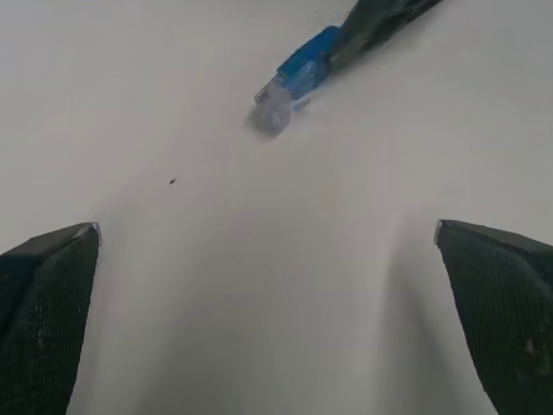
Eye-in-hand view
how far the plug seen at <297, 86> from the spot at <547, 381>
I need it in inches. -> ~3.5in
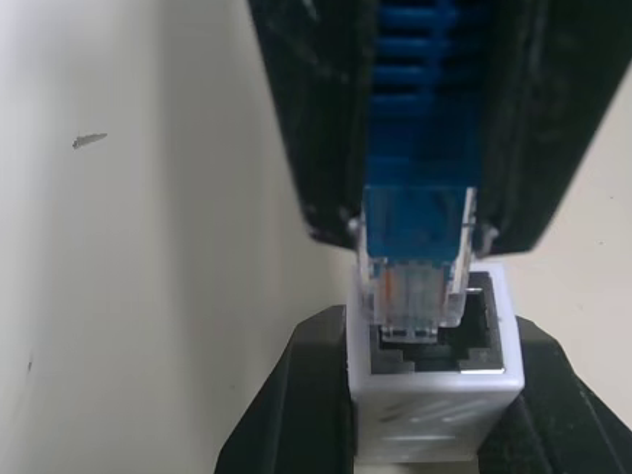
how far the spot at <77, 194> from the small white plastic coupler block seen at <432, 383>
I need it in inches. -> ~3.1in
